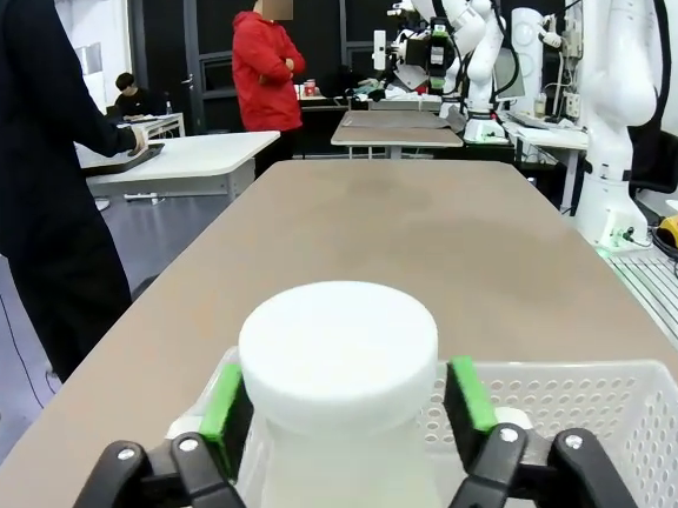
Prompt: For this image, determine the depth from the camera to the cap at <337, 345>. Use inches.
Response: It's 4.1 in away.

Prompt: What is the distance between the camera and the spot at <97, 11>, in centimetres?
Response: I'd say 424.2 cm.

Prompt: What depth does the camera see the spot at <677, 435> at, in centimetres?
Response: The camera is 17.6 cm from the spot at <677, 435>.

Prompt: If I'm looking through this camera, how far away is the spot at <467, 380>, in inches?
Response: About 4.9 in.

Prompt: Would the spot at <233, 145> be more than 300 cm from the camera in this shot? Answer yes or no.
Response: No

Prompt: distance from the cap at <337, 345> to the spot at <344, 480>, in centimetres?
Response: approx 3.5 cm

